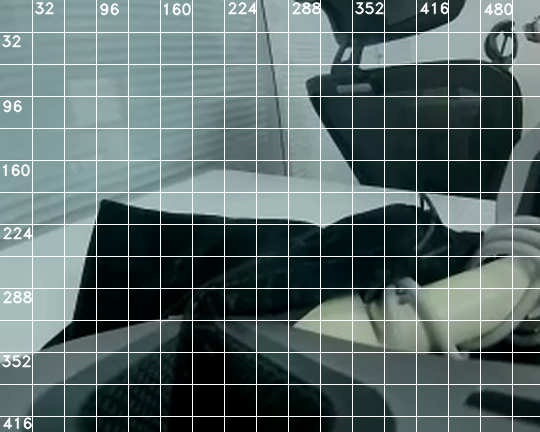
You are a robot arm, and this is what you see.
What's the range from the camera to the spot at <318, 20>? 949 mm
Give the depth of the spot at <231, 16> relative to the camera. 627 mm
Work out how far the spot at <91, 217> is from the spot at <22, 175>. 139 mm
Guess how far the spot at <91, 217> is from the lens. 440 mm
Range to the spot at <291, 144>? 897 mm
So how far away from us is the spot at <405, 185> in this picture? 678 mm
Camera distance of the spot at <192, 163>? 623 mm
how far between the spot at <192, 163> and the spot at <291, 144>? 379 mm
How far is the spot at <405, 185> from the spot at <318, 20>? 706 mm
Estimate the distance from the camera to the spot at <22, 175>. 344 mm
